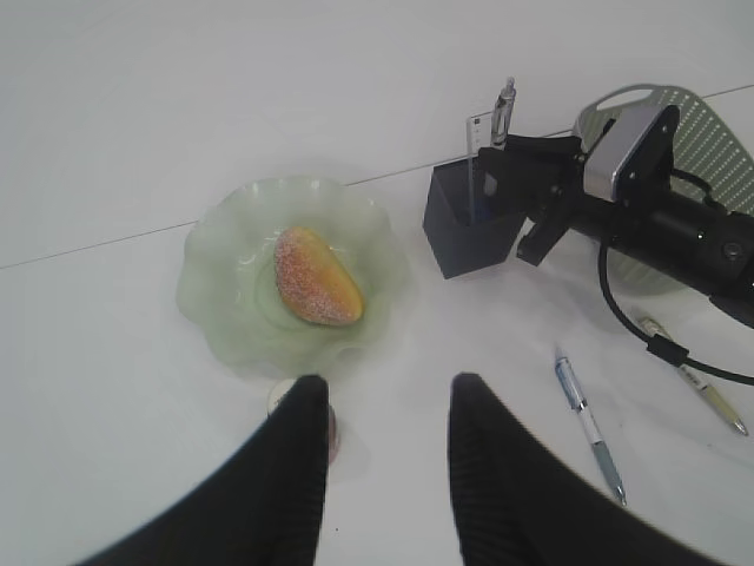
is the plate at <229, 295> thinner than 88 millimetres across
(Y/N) N.
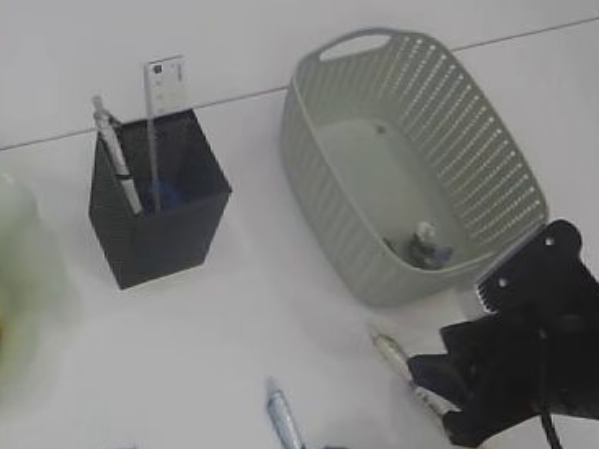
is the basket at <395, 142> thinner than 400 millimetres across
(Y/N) Y.
